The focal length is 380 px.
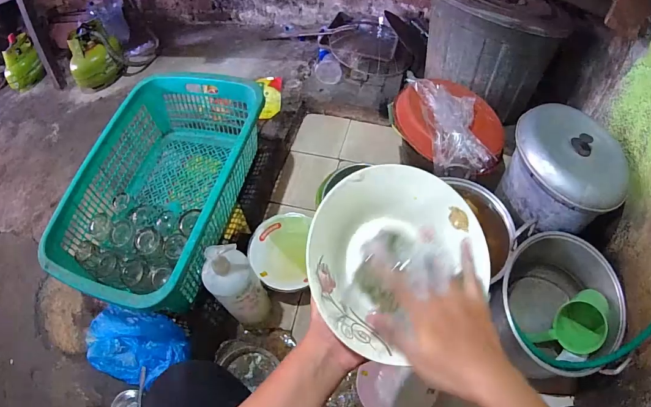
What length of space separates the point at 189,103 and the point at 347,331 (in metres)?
0.940

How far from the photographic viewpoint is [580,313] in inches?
28.96

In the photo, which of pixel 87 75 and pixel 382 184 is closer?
pixel 382 184

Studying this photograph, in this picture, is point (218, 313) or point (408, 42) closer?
point (218, 313)

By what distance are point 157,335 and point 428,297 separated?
66.9 cm

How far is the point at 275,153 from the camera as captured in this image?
1.126 meters

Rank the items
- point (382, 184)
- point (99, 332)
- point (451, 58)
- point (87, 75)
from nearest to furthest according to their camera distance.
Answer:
1. point (382, 184)
2. point (99, 332)
3. point (451, 58)
4. point (87, 75)

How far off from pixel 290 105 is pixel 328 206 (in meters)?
0.967

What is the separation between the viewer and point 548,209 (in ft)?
2.518

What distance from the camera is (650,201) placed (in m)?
0.650

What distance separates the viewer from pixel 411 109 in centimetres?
94.4

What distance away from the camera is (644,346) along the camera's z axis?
22.03 inches

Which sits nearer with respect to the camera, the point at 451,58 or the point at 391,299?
the point at 391,299

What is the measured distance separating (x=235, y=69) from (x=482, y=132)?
89.1 cm

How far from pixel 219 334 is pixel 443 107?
0.815m

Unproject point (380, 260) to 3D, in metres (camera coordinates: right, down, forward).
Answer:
(0.053, 0.056, 0.363)

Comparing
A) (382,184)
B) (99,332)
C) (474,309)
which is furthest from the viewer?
(99,332)

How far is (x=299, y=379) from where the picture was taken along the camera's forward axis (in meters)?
0.329

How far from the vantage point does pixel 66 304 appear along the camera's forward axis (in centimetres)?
84.4

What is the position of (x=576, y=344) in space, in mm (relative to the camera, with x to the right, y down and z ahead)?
(598, 323, 706)

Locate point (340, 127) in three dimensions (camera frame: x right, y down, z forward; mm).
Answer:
(46, -249, 1215)

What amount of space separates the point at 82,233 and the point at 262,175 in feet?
1.734

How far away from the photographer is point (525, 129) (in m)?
0.785
